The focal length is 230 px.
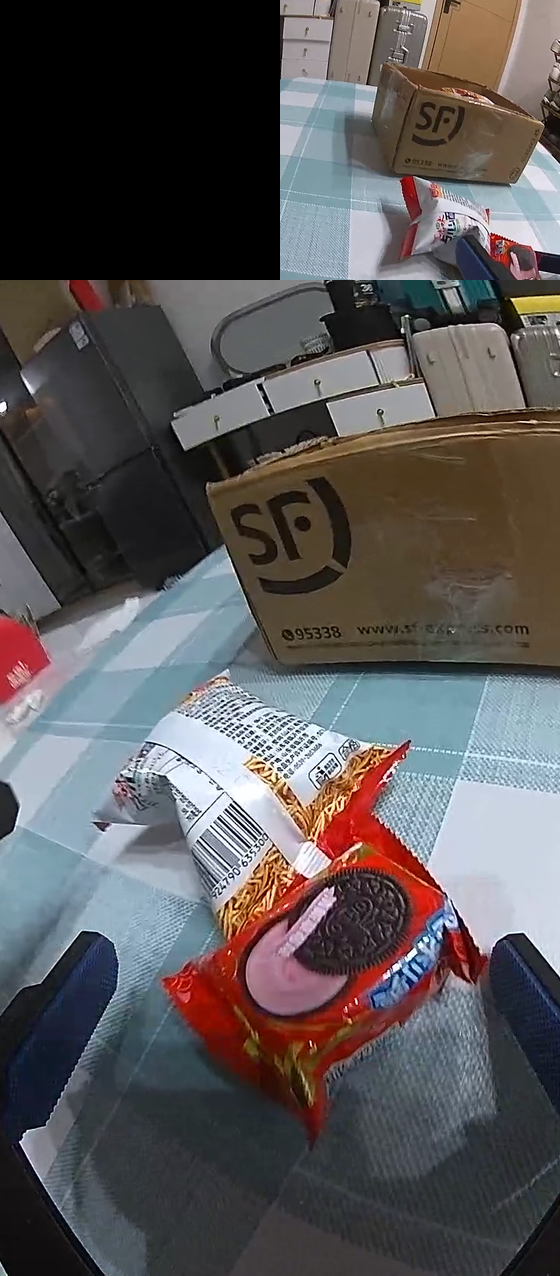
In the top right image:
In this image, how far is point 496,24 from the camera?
2.35m

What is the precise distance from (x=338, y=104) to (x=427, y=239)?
328mm

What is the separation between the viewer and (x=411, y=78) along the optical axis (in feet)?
1.20

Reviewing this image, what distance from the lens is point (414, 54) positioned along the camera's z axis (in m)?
1.70

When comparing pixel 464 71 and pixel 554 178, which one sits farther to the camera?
pixel 464 71

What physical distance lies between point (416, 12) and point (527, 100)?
4.887ft

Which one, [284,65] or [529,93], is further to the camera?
[529,93]

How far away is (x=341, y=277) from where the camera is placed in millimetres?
138

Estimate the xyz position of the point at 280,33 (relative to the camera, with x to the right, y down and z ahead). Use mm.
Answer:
(-994, -877, 1444)

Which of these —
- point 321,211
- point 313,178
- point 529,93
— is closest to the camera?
point 321,211

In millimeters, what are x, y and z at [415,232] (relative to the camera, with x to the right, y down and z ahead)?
(-1, 64, 158)

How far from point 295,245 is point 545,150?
624 mm

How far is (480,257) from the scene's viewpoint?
90 millimetres

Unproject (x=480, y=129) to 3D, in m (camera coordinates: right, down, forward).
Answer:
(0.071, -0.013, 0.265)

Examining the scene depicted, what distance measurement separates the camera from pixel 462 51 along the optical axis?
94.57 inches

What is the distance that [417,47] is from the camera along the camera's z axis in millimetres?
1680

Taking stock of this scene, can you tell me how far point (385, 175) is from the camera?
0.27 m

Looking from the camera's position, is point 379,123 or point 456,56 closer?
point 379,123

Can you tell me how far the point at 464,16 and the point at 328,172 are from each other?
246.3 centimetres

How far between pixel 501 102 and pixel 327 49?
148.6 cm

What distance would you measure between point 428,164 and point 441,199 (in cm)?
9.9

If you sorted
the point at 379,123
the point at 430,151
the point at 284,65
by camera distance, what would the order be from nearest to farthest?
the point at 430,151, the point at 379,123, the point at 284,65

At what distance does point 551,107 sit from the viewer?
1.71 m
